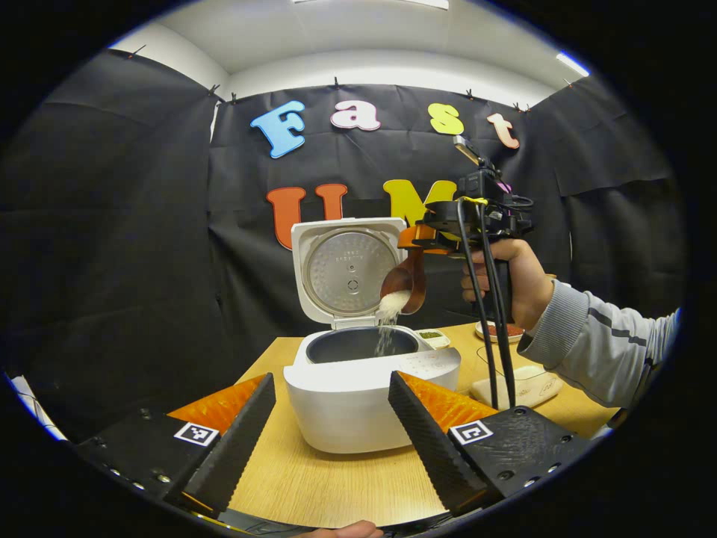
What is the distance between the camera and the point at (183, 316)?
Around 63.6 cm
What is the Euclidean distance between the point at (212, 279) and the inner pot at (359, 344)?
Around 66.8 cm
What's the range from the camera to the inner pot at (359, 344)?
Around 47.1 cm
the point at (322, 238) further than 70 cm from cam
No
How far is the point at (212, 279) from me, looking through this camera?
Around 79.9 cm
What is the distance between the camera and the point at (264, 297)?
Around 85.9 cm
